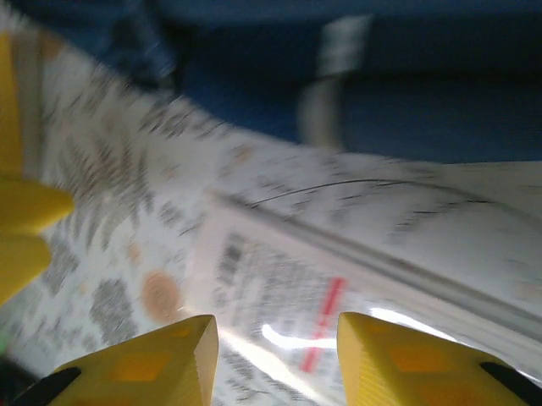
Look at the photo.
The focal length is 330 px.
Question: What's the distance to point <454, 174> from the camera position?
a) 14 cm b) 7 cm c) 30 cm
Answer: a

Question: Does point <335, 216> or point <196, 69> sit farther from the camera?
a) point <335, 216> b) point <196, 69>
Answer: a

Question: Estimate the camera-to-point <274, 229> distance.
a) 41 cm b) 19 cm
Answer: b

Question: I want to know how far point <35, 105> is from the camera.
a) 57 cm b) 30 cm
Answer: b

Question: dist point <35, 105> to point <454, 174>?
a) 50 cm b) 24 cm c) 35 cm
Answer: c

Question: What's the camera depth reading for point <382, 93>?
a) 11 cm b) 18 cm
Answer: a

